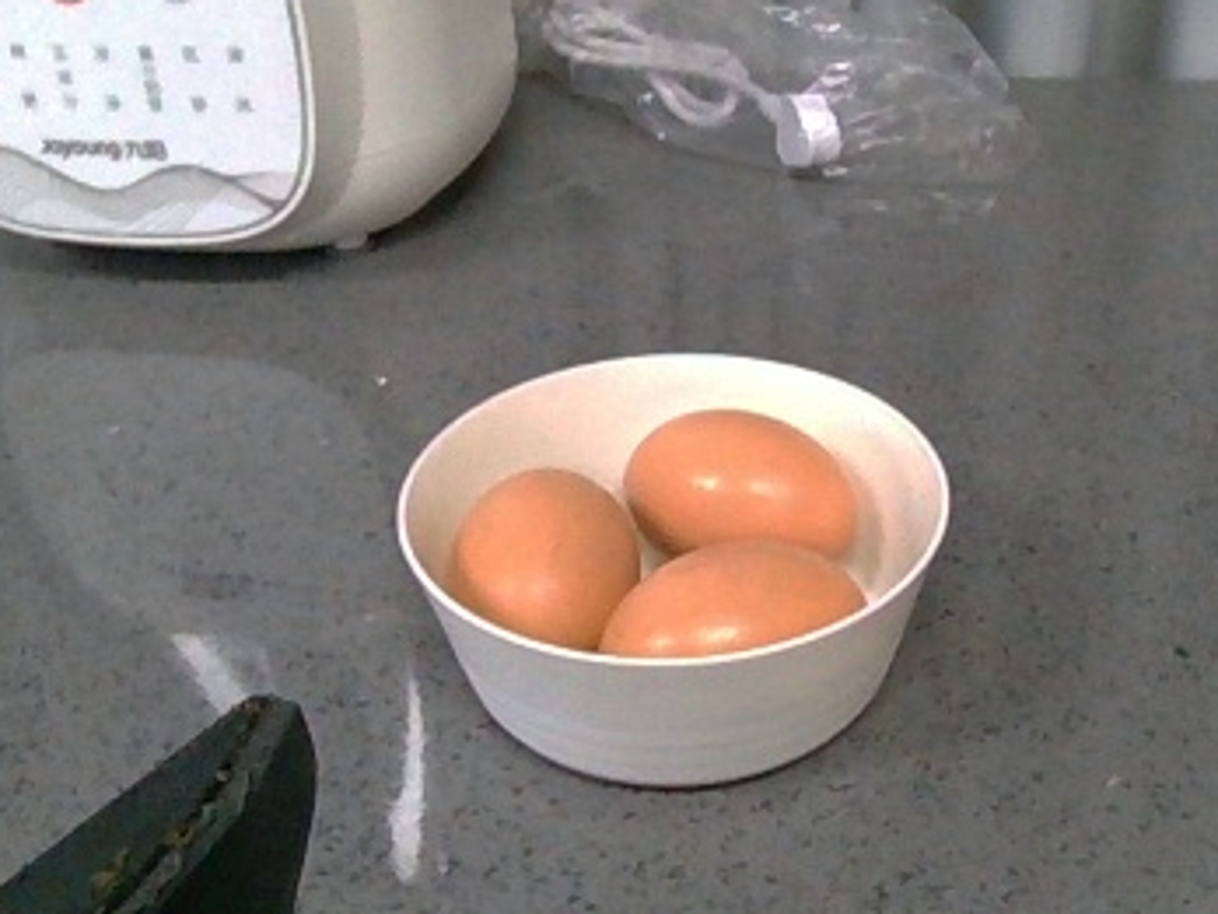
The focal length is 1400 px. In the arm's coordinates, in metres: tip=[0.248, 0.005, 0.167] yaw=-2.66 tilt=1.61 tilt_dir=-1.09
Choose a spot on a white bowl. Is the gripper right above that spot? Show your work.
White bowl: at (614, 719)
Where the gripper would land: below the image
Error right in the image ≈ -0.036 m
Error up in the image ≈ 0.133 m
Image right, in the arm's axes = (cos(yaw), sin(yaw)) = (cos(-2.66), sin(-2.66)) = (-0.886, -0.463)
Image up, in the arm's axes = (-sin(yaw), cos(yaw)) = (0.463, -0.886)
Move = error right · image right + error up · image up = -0.036 · (-0.886, -0.463) + 0.133 · (0.463, -0.886) = (0.093, -0.101) m
Target = tip + move = (0.248, 0.005) + (0.093, -0.101) = (0.341, -0.096) m
Length of the move = √(0.093² + (-0.101)²) = 0.137 m
Lined up (within 0.02 m)? 0.137 ≥ 0.02, so no
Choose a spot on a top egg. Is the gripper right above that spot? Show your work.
Top egg: at (722, 474)
Where the gripper would land: below the image
Error right in the image ≈ -0.015 m
Error up in the image ≈ 0.202 m
Image right, in the arm's axes = (cos(yaw), sin(yaw)) = (cos(-2.66), sin(-2.66)) = (-0.886, -0.463)
Image up, in the arm's axes = (-sin(yaw), cos(yaw)) = (0.463, -0.886)
Move = error right · image right + error up · image up = -0.015 · (-0.886, -0.463) + 0.202 · (0.463, -0.886) = (0.107, -0.172) m
Target = tip + move = (0.248, 0.005) + (0.107, -0.172) = (0.355, -0.167) m
Length of the move = √(0.107² + (-0.172)²) = 0.203 m
Lined up (within 0.02 m)? 0.203 ≥ 0.02, so no
